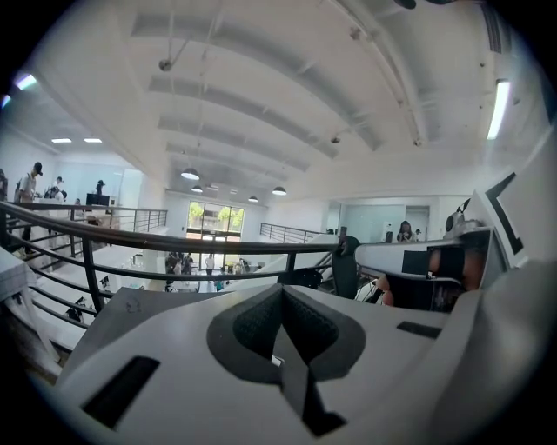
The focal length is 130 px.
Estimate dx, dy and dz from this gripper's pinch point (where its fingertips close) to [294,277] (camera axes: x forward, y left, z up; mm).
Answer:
(708, -86, -326)

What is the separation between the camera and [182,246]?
24.19 inches

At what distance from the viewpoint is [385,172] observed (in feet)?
9.532

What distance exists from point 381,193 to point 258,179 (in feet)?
17.156

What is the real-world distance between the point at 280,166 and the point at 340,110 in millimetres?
3315

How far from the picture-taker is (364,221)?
15.906ft

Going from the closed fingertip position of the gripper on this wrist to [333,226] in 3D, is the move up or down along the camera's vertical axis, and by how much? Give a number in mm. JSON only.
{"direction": "down", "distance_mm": 231}

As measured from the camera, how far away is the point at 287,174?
18.965ft

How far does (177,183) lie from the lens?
507.7 centimetres

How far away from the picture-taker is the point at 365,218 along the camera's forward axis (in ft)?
15.872

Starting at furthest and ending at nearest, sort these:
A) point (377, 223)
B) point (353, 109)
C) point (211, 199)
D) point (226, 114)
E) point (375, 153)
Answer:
point (211, 199) > point (377, 223) > point (375, 153) > point (226, 114) > point (353, 109)

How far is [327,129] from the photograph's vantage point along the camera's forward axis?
2947 mm

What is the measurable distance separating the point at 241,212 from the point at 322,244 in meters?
5.853

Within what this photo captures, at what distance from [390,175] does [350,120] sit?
1.802 m

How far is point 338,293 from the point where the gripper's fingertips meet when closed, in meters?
1.011

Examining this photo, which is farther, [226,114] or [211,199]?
[211,199]

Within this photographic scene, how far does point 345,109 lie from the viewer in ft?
6.890

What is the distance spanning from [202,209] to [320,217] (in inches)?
209.64

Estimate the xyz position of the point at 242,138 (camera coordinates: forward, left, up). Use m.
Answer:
(3.786, 1.225, 2.638)

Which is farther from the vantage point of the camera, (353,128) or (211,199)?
(211,199)

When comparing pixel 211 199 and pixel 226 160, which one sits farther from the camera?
pixel 211 199

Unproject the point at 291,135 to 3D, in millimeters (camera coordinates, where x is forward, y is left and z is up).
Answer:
(3203, -317, 2301)

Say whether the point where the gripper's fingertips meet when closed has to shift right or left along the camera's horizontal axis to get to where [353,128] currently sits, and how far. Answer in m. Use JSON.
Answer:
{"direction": "right", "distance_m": 1.644}

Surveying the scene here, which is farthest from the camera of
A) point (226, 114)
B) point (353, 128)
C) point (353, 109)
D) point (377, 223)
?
point (377, 223)

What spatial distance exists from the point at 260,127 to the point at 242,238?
16.674 ft

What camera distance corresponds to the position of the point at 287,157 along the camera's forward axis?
468.9 cm

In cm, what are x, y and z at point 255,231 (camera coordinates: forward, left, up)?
(676.5, 129.2, -61.6)
